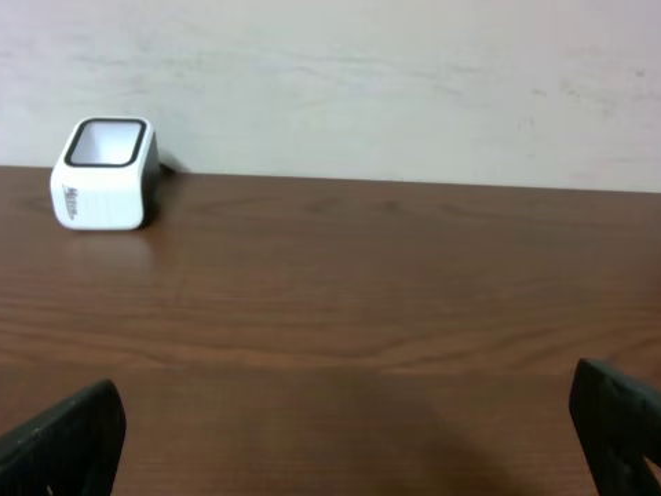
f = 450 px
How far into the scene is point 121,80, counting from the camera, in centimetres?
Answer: 54.5 cm
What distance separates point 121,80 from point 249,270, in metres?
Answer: 0.315 m
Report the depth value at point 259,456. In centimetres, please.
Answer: 26.2 cm
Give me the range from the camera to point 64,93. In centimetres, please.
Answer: 55.1 cm
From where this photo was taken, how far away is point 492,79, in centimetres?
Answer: 55.1 cm
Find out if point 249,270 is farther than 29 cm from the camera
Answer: Yes
